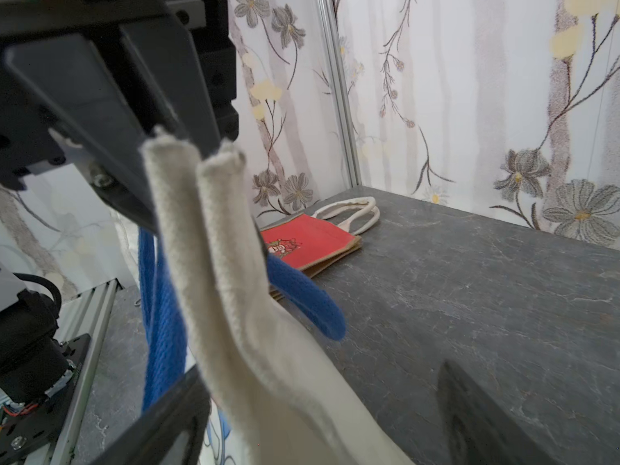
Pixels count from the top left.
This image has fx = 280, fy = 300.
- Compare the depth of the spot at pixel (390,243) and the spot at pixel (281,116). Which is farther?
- The spot at pixel (281,116)
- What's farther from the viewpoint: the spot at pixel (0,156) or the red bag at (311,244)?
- The red bag at (311,244)
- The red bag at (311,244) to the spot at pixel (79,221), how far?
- 541mm
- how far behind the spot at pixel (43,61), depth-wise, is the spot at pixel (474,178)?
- 498mm
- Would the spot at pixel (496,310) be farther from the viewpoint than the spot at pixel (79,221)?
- Nope
